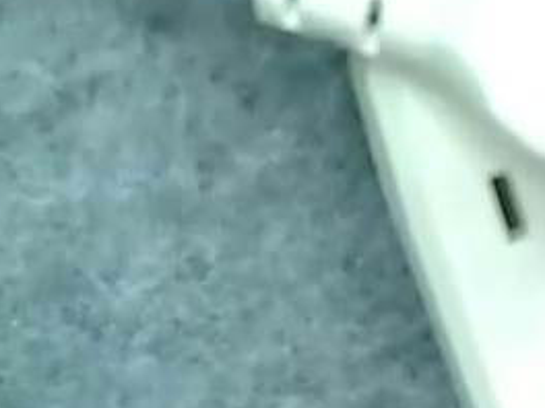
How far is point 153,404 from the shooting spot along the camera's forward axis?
0.115m

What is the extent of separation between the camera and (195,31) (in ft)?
0.335

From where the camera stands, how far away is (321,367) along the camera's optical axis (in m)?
0.115

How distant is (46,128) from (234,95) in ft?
0.070

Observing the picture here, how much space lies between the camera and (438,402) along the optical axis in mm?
117

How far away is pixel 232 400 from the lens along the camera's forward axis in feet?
0.377

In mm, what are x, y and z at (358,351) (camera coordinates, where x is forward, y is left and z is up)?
(114, -11, -18)

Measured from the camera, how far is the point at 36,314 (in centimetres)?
11.0

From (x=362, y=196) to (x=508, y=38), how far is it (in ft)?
0.114

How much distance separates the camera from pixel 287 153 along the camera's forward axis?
107 mm

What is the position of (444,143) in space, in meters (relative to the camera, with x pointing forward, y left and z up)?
(0.090, -0.016, 0.006)

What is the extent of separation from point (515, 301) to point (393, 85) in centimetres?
2.4

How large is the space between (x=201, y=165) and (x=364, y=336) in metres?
0.029

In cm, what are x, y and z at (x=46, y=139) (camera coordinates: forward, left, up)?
(10.4, 2.5, 0.7)

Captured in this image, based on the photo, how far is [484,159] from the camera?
9.0cm

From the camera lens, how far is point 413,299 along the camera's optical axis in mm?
113
